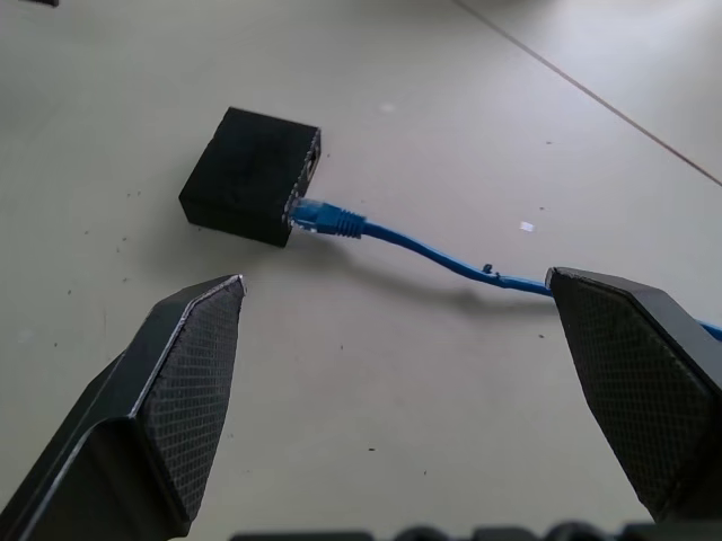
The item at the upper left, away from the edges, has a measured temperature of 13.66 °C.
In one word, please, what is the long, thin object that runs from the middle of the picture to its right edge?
Cable

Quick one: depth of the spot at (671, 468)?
2.5 inches

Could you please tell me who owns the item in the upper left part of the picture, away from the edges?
I'm sorry, but the photo can't show who owns it.

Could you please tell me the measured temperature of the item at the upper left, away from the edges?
Its measured temperature is 13.66 °C.

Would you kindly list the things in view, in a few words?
Black box, blue cable, gripper fingers, pale surface

